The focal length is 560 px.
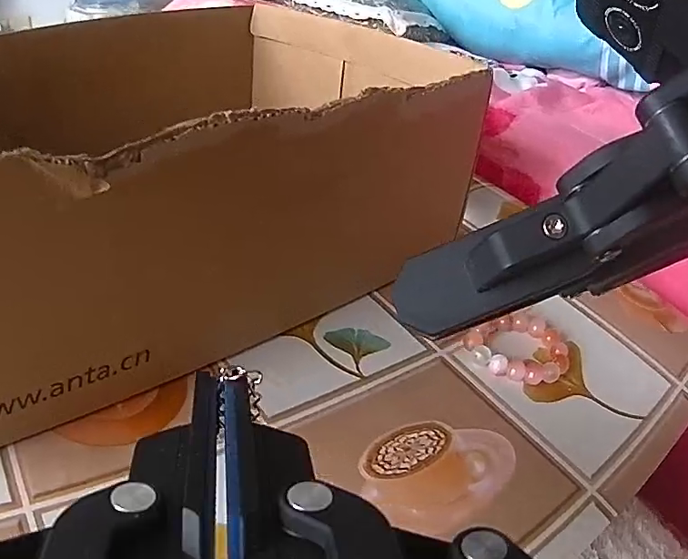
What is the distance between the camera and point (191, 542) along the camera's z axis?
73 millimetres

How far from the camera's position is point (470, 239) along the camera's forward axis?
12.5cm

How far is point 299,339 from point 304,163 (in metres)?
0.09

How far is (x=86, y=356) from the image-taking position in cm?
18.3

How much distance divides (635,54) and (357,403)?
0.18m

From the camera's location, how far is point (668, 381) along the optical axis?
264mm

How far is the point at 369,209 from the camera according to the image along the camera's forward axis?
0.841 ft

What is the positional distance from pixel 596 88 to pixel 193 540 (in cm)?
72.4

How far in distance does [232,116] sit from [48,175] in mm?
63

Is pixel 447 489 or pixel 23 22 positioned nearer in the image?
pixel 447 489

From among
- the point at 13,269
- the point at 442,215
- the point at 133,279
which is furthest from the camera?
the point at 442,215

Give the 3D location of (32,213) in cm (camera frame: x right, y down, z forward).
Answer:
(-8.8, -1.9, 14.0)

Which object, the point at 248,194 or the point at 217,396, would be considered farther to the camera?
the point at 248,194

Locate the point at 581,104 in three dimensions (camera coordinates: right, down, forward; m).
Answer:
(0.279, -0.191, 0.578)

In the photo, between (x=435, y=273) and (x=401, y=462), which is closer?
(x=435, y=273)

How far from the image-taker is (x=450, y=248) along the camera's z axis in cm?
12.6

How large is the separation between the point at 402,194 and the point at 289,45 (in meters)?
0.18

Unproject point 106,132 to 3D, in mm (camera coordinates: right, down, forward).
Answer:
(-165, -105, 359)

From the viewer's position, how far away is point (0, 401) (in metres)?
0.17

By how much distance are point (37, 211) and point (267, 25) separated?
1.001 feet

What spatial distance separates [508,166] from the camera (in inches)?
16.90

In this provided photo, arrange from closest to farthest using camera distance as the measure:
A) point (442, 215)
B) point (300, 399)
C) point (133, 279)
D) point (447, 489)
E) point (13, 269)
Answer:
point (13, 269), point (133, 279), point (447, 489), point (300, 399), point (442, 215)

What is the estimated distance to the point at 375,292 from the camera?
300 mm
